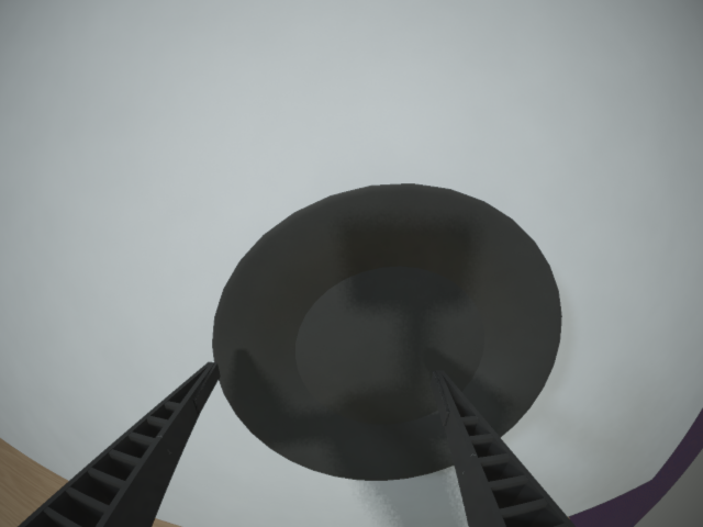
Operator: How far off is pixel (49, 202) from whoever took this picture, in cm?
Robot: 13.2 centimetres.
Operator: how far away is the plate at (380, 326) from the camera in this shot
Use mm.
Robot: 150 millimetres.
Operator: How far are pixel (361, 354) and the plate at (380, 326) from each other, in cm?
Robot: 1.8 centimetres.
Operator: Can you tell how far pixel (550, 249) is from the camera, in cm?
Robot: 14.3 centimetres.
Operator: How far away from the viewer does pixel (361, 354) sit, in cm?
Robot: 15.5 centimetres.
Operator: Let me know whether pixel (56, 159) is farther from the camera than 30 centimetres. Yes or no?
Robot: No.
